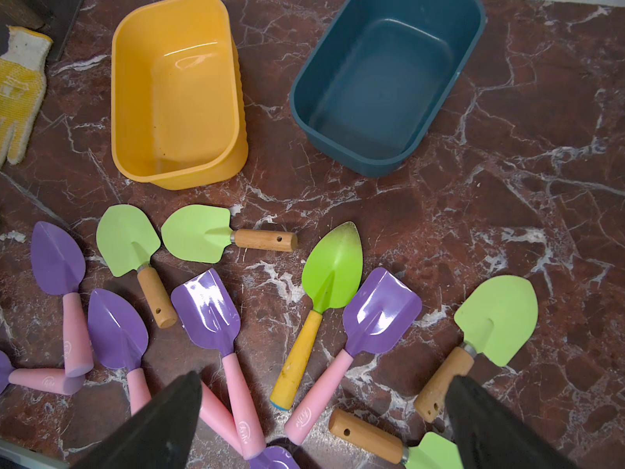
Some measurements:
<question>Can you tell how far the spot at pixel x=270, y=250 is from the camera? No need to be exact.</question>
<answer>36 cm</answer>
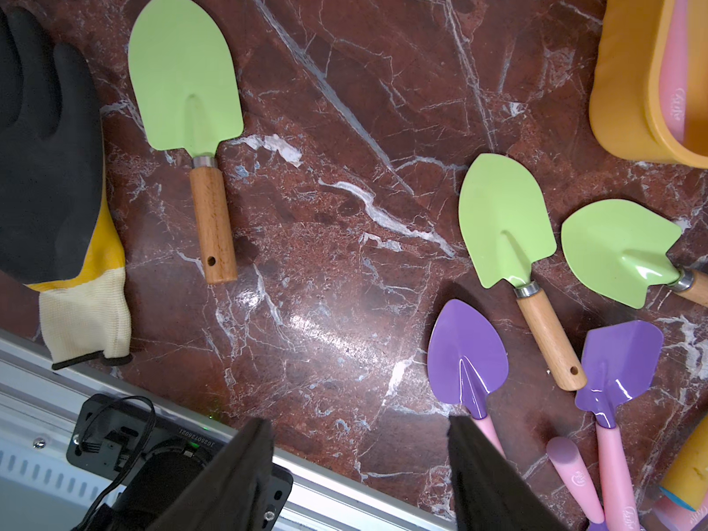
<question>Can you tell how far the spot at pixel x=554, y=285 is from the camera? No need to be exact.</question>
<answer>26 cm</answer>
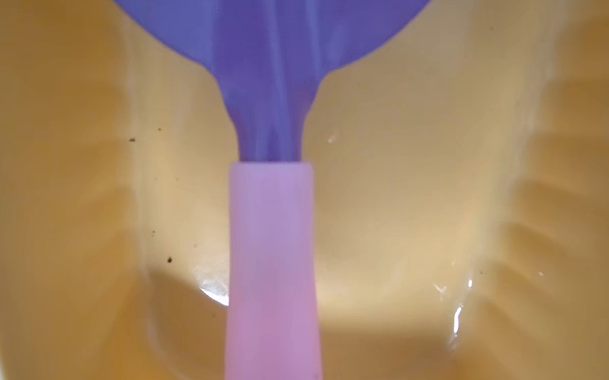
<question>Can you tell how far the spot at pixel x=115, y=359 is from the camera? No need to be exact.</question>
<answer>11 cm</answer>
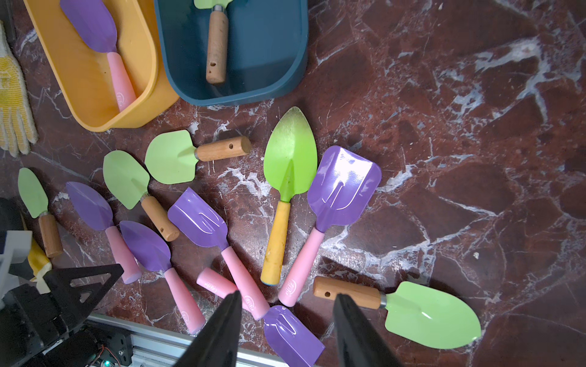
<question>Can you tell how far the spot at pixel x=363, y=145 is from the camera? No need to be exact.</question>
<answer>25 cm</answer>
